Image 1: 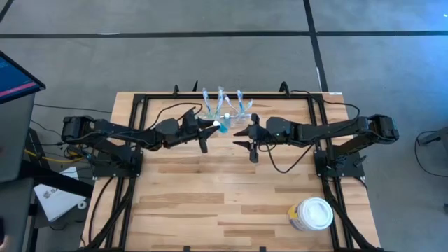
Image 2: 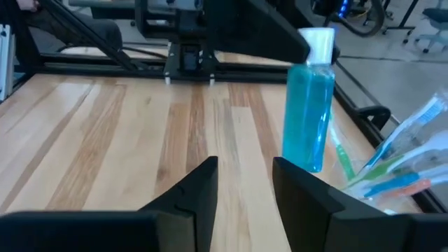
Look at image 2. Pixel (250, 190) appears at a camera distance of 34 centimeters.
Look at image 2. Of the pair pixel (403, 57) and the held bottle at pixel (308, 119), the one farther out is pixel (403, 57).
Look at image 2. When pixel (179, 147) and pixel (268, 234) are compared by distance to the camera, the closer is pixel (268, 234).
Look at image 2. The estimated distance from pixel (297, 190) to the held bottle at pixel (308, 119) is 8 centimeters.
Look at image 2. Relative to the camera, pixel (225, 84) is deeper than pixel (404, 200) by 22 centimeters.
